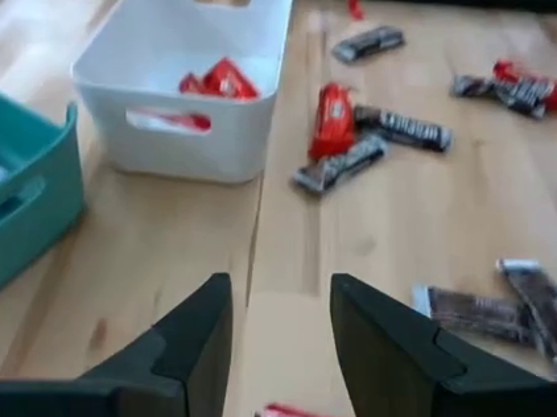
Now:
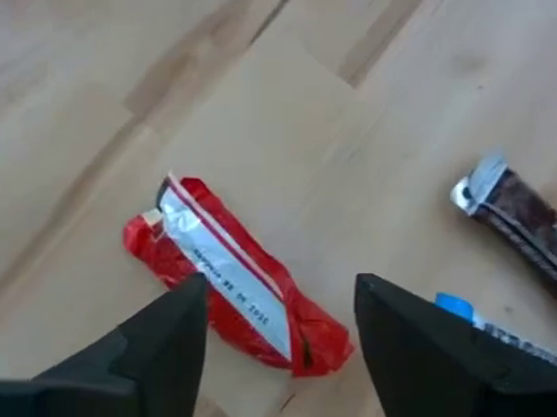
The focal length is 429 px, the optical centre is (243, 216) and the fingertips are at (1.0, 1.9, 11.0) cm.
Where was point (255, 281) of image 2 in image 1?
out of view
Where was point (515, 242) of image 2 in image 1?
[466, 324]
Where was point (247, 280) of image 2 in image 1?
out of view
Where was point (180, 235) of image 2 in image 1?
out of view
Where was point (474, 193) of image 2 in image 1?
[423, 311]
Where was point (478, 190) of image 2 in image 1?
[424, 308]
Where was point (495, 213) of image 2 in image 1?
[443, 314]
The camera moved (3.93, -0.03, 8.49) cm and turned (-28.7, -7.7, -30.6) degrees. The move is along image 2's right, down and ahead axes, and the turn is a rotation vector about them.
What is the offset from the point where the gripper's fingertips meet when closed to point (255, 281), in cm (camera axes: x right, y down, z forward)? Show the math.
Same point in image 1: out of view, so can't triangulate
Depth by eye: about 13.5 cm
Right of the camera = (x - centre x) * depth / focal length = (255 - 243) * 13.5 / 429 = 0.4 cm
Down from the camera = (y - centre y) * depth / focal length = (281 - 216) * 13.5 / 429 = 2.0 cm
Offset = (right, down, depth) - fingertips = (0.4, 2.0, 13.5) - (1.0, 1.9, 11.0) = (-0.6, 0.1, 2.5) cm
Between the fingers? no
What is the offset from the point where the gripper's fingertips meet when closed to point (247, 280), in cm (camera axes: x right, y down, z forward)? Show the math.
Same point in image 1: out of view, so can't triangulate
Depth by eye: about 13.4 cm
Right of the camera = (x - centre x) * depth / focal length = (247 - 243) * 13.4 / 429 = 0.1 cm
Down from the camera = (y - centre y) * depth / focal length = (280 - 216) * 13.4 / 429 = 2.0 cm
Offset = (right, down, depth) - fingertips = (0.1, 2.0, 13.4) - (1.0, 1.9, 11.0) = (-0.9, 0.1, 2.4) cm
Between the fingers? no
